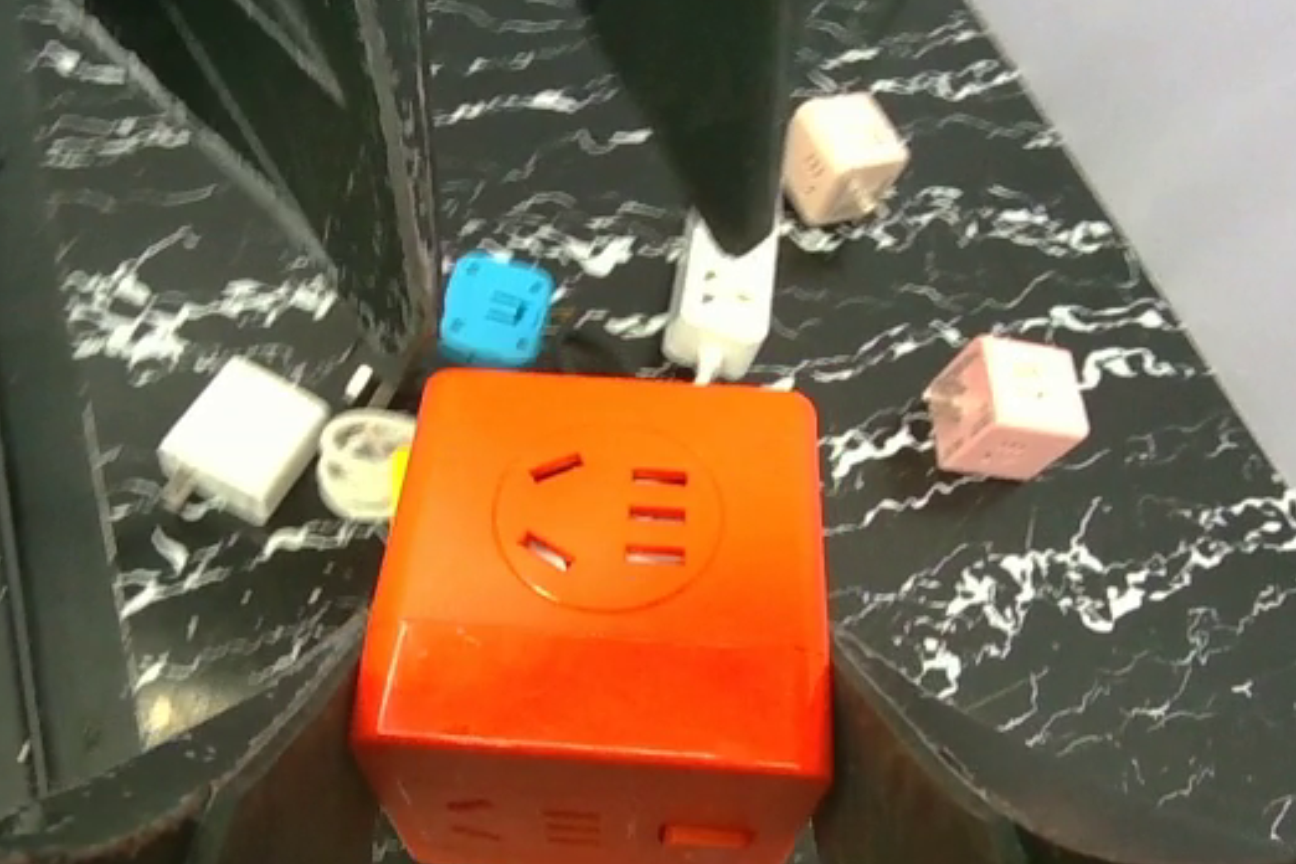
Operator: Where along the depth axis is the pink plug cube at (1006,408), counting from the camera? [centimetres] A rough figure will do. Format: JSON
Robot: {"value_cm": 53}
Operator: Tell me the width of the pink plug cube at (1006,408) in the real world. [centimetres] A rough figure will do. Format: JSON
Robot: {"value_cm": 8}
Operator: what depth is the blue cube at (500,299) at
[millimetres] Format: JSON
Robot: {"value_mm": 530}
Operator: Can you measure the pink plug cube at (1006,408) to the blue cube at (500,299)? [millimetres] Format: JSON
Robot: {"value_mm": 283}
